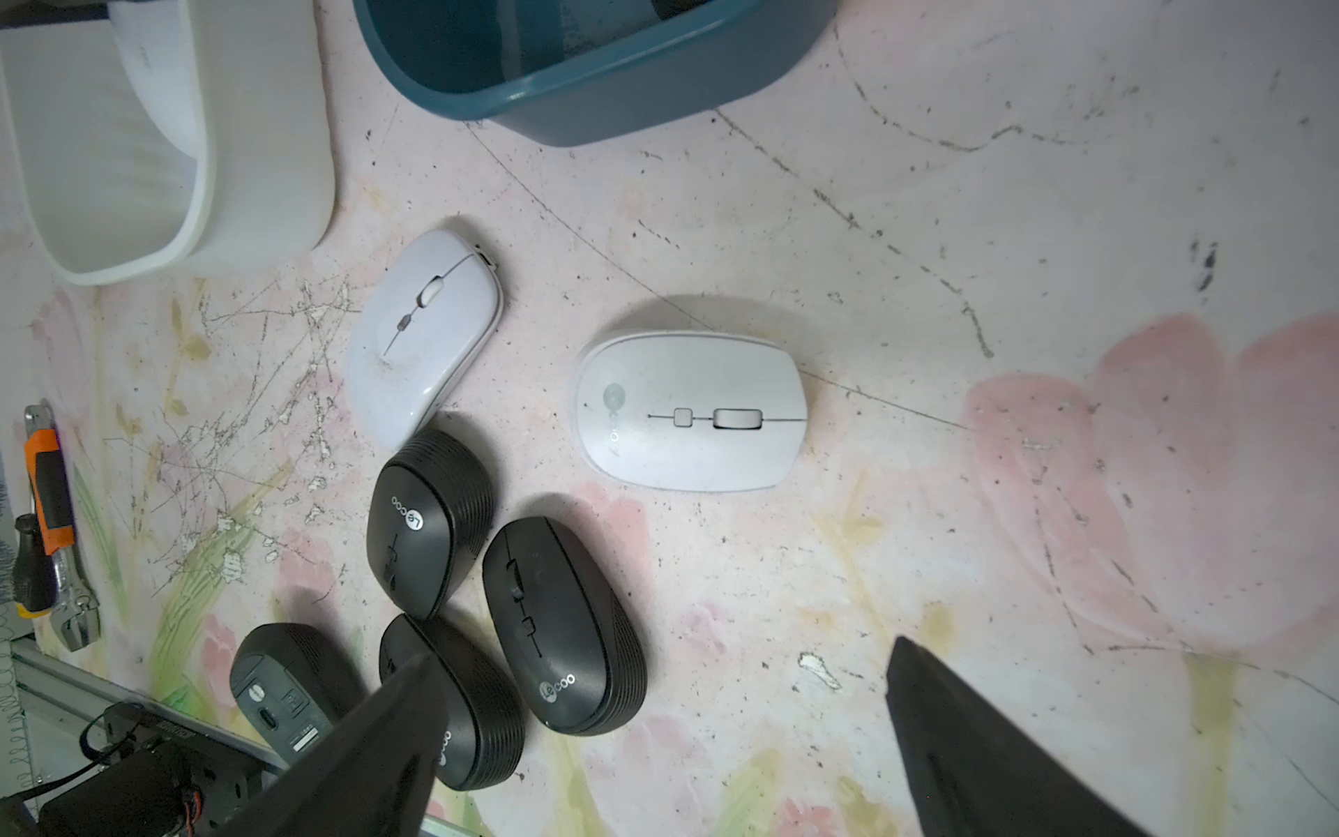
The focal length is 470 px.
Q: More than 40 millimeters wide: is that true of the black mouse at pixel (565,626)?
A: Yes
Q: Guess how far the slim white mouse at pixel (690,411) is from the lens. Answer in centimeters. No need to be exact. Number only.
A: 17
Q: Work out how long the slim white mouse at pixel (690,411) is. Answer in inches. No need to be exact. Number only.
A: 3
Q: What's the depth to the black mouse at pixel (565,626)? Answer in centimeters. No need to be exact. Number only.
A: 20
